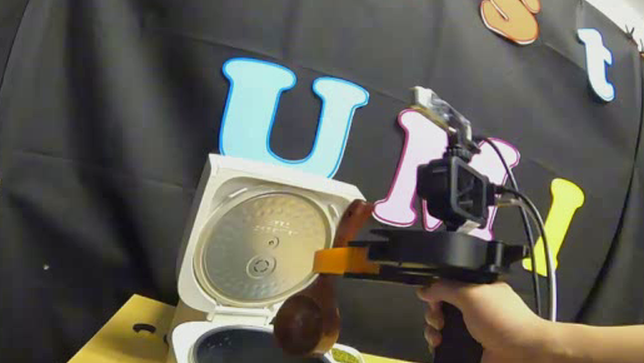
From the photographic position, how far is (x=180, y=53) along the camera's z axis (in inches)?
32.63

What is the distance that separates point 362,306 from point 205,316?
1.584 feet

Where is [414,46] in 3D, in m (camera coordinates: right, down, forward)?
(0.254, -0.369, 0.933)

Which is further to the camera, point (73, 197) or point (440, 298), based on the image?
point (73, 197)

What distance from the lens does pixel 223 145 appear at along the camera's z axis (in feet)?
2.839

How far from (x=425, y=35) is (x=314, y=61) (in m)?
0.312

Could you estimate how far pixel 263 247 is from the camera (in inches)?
21.22

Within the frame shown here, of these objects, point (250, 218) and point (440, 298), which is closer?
point (440, 298)

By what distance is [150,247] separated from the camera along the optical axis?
834mm

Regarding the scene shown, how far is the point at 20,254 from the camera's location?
0.717 metres

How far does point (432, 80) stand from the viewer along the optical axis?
94.7cm

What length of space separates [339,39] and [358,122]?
22.2cm

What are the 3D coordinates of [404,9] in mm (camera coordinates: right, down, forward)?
(248, -480, 922)

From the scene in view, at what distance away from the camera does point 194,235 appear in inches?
18.72

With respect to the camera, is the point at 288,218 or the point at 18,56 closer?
the point at 288,218

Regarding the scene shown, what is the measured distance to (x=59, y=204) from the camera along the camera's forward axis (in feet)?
2.467

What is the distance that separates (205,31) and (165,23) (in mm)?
97

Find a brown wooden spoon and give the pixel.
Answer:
(310, 317)
